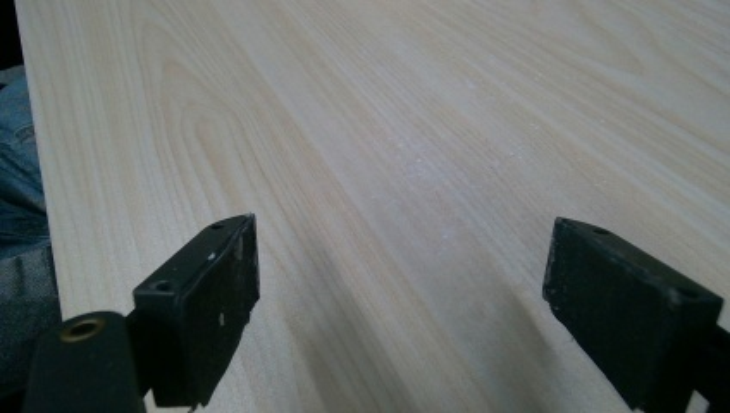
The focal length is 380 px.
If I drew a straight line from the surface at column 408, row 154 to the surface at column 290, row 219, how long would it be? About 53 mm.
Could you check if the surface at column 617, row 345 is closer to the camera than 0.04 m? no
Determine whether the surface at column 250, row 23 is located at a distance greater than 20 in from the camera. no
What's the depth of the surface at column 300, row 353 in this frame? The depth is 116 mm.
